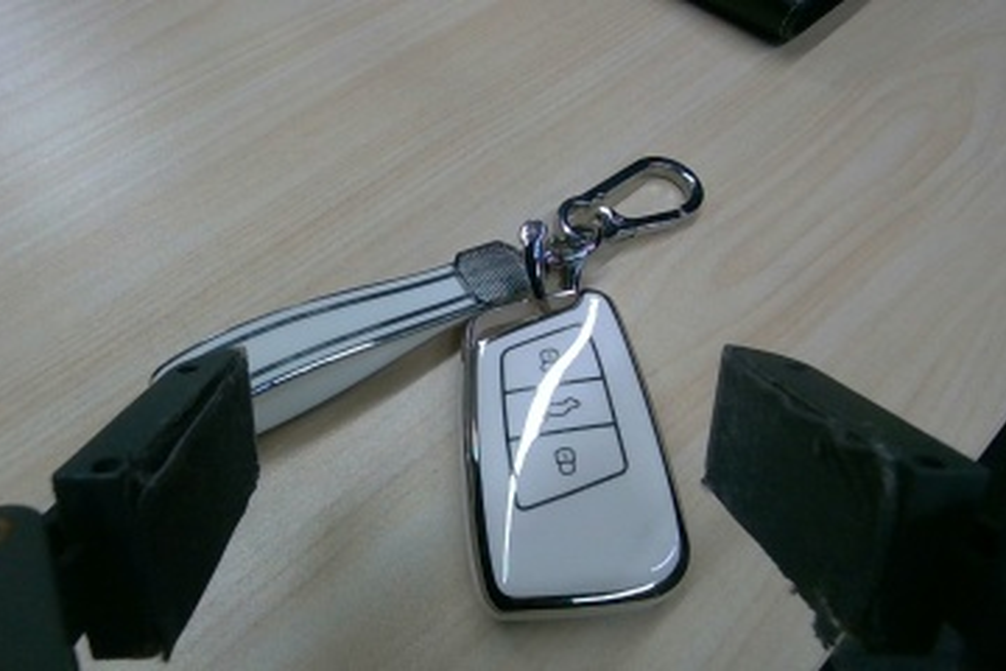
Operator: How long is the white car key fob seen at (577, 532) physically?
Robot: 5.7 centimeters.
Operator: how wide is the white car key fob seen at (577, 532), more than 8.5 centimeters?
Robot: No.
